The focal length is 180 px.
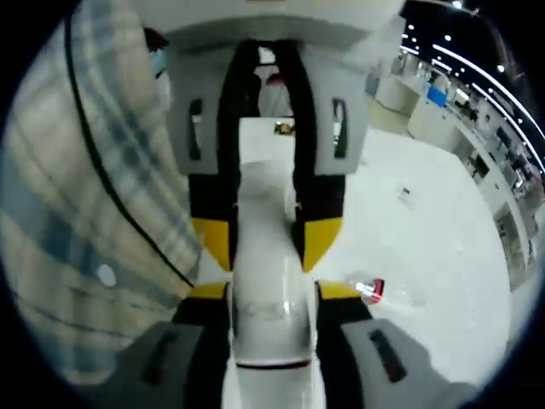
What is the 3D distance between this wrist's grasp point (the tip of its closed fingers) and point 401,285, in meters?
0.252

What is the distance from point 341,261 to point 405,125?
332.7 cm

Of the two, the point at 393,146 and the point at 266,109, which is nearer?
the point at 393,146

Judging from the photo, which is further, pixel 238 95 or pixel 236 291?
pixel 236 291

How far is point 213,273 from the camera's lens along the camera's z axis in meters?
0.240

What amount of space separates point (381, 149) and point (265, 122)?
0.360m

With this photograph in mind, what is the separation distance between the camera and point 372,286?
0.203m

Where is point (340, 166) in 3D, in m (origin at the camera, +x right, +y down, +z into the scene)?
(0.032, -0.017, 0.078)

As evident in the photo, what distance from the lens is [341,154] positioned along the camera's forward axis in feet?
0.254

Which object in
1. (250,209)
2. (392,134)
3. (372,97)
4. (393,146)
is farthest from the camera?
(372,97)

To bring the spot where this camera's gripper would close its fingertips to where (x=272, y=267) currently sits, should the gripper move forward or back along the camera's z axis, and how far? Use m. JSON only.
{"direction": "back", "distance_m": 0.031}

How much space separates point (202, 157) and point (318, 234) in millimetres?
72

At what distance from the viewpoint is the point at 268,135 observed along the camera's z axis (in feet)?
1.461

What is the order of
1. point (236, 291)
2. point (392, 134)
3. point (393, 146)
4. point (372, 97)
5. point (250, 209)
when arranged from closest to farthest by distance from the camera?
point (236, 291), point (250, 209), point (393, 146), point (392, 134), point (372, 97)

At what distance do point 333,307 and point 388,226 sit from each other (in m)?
0.302

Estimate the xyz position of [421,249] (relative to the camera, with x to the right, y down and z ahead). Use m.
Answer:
(0.312, 0.096, 0.267)

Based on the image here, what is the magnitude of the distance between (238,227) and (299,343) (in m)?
0.083

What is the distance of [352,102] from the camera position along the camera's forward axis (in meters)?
0.064

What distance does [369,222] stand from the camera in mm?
303

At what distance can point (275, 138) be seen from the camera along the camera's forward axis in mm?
437

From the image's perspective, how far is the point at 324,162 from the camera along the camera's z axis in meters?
0.077

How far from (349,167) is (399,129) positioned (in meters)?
3.065

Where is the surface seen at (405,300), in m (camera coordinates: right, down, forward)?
(0.231, 0.169, 0.210)

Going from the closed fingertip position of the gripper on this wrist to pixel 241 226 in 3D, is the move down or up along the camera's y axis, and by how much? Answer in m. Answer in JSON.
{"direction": "up", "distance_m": 0.040}

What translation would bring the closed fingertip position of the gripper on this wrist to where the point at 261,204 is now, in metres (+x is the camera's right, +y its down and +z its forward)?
(-0.020, -0.055, 0.001)

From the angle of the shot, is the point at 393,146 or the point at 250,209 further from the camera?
the point at 393,146

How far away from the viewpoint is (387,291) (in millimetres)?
224
